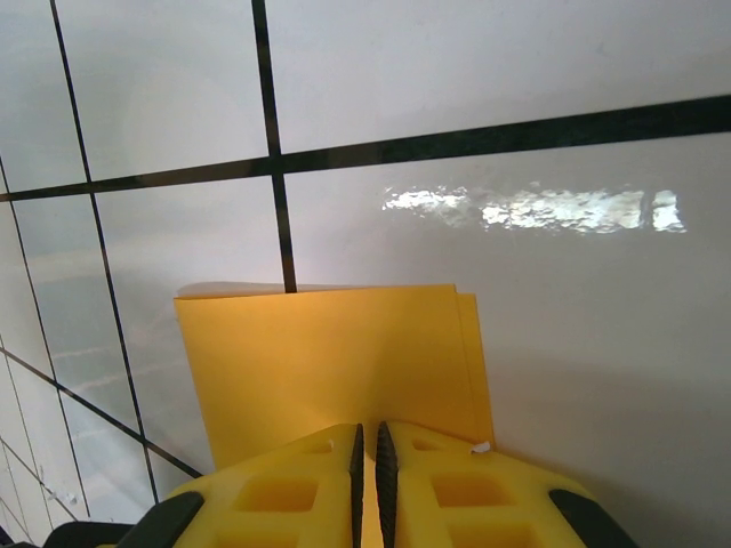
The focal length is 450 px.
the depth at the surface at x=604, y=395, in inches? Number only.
2.5
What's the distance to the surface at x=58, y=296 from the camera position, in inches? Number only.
8.1
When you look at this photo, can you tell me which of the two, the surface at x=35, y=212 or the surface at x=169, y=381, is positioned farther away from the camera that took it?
surface at x=35, y=212
